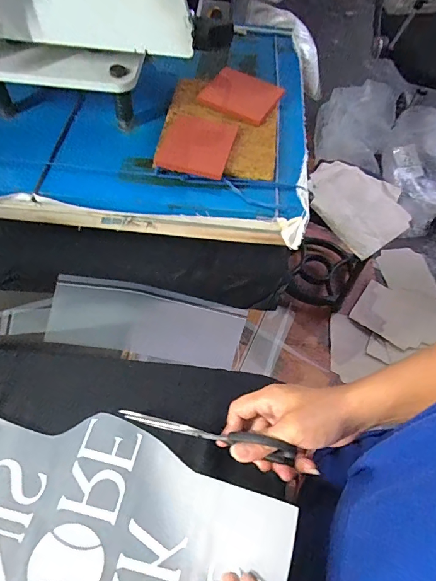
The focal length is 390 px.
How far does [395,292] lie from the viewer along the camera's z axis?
5.354ft

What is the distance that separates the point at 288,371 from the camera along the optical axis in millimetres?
1442

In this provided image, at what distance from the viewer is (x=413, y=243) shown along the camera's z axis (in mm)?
1832

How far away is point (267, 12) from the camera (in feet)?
4.087

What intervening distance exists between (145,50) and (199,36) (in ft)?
0.190

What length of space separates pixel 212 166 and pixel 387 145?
1.781 metres

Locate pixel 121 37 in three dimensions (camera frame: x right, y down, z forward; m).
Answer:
(-0.098, -0.256, 0.392)

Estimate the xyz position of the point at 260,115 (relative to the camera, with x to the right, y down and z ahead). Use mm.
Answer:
(54, -221, 487)

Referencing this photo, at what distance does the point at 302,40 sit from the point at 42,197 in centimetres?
114.8

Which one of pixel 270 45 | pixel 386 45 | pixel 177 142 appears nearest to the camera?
pixel 177 142

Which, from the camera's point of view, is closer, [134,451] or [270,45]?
[134,451]

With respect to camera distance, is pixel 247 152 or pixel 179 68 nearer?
pixel 247 152

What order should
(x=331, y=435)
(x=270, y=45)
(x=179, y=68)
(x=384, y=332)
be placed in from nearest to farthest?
(x=331, y=435) → (x=179, y=68) → (x=270, y=45) → (x=384, y=332)

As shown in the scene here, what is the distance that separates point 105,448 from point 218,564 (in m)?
0.155

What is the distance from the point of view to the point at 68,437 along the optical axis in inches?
16.09

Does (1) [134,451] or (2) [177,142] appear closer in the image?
(1) [134,451]

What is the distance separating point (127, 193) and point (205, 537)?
0.360m

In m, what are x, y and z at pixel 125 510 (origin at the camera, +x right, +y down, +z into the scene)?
(-0.091, 0.216, 0.379)

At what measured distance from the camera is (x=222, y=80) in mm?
519

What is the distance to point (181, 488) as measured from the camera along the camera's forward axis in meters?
0.384

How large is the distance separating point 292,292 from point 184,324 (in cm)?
101.2

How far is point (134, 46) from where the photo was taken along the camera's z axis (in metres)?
0.398

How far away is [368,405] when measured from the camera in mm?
349
